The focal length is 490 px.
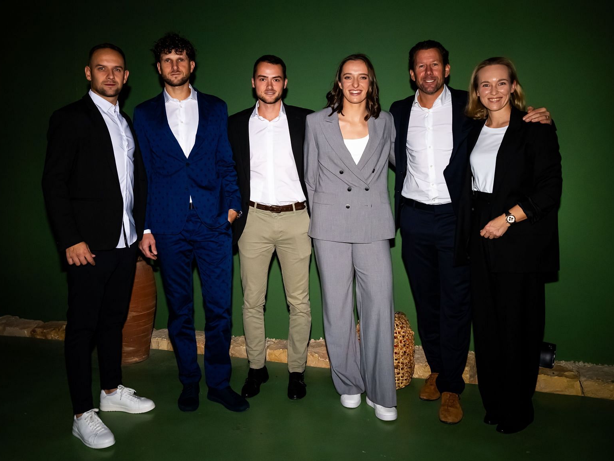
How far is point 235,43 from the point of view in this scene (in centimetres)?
402

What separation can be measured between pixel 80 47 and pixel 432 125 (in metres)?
3.34

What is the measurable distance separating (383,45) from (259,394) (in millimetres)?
2708

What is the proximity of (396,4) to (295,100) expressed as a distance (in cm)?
103

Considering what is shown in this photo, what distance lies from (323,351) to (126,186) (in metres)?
1.97

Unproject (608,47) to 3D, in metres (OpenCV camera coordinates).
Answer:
(2.03, -1.23, 3.29)

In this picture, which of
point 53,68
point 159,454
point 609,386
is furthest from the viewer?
point 53,68

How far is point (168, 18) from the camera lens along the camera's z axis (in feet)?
13.6

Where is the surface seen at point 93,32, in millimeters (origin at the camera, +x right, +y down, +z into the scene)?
(-1919, -1772, 4382)

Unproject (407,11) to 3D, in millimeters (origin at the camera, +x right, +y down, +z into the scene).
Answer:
(745, -1624, 3629)

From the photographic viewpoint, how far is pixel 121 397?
3113mm

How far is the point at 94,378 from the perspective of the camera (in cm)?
369

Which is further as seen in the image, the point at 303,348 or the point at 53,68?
the point at 53,68

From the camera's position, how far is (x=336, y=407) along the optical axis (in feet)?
10.3

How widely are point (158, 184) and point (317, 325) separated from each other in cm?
188

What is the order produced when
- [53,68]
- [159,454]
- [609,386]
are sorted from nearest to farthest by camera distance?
[159,454]
[609,386]
[53,68]

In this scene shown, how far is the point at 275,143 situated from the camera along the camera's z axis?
3.20 metres

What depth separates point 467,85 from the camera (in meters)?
3.61

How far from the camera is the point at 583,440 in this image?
2704mm

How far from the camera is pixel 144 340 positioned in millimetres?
3976

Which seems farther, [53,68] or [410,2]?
[53,68]

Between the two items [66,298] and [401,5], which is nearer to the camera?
[401,5]

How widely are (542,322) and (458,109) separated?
4.35 ft
